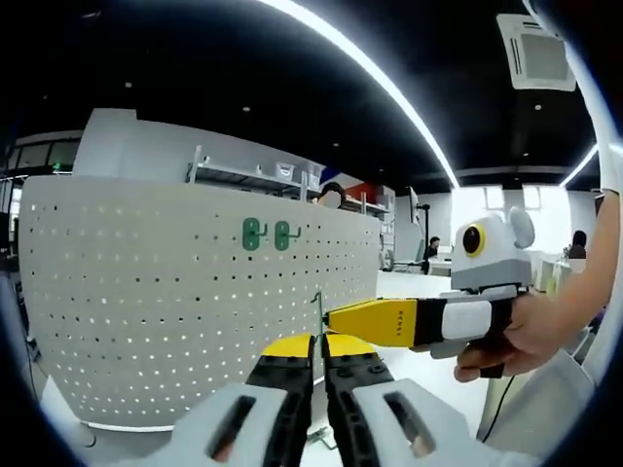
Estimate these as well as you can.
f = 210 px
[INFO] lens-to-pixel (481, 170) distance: 351.8 cm
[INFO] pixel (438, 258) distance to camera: 339.8 cm
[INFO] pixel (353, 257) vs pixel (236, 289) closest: Pixel (236, 289)
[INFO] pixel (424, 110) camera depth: 218.7 cm
